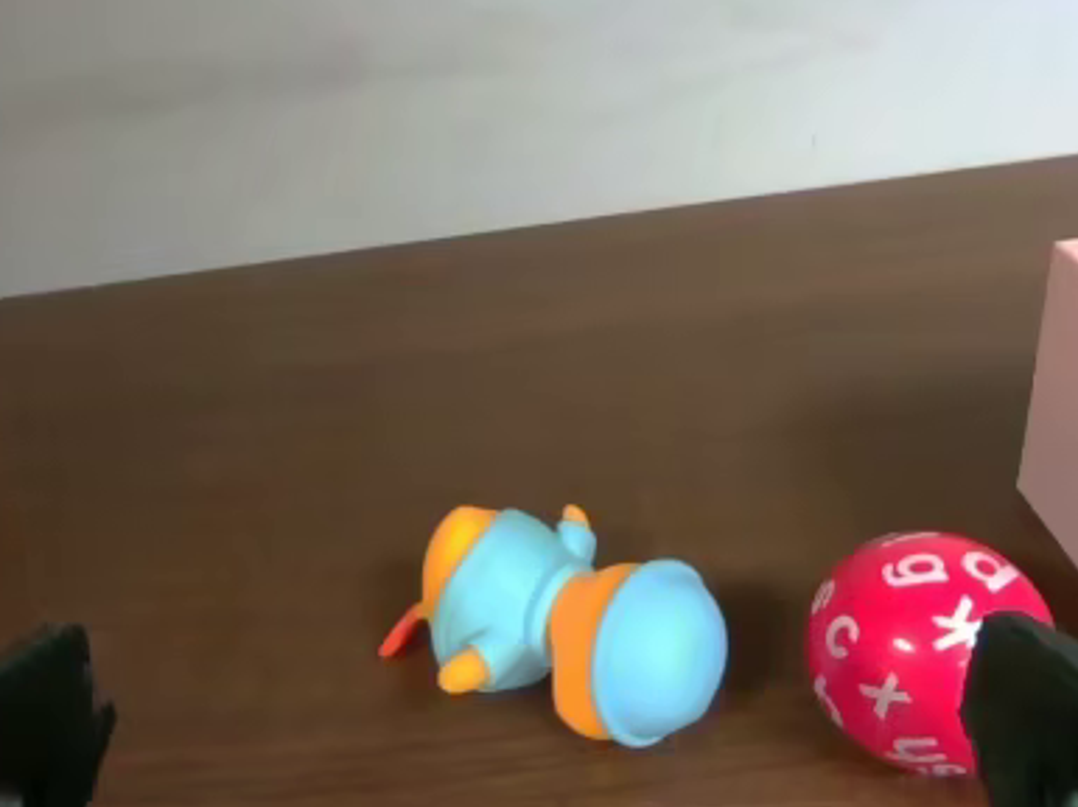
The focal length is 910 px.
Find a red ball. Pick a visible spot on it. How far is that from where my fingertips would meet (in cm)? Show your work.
Where the fingertips would meet: at (536, 666), depth ≈ 9.5 cm
Red ball: at (905, 598), depth ≈ 23.8 cm
Forward = object depth − fingertip depth = 23.8 − 9.5 = 14.3 cm
Right of the fingertips ≈ 9.6 cm
Down from the fingertips ≈ 3.3 cm
Distance = √(forward² + right² + down²) = √(14.3² + 9.6² + 3.3²) = 17.5 cm
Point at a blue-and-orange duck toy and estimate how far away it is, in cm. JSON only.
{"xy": [617, 626], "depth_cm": 25.4}
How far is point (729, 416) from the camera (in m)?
0.405
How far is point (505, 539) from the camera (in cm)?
29.5
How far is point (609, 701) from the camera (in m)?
0.249
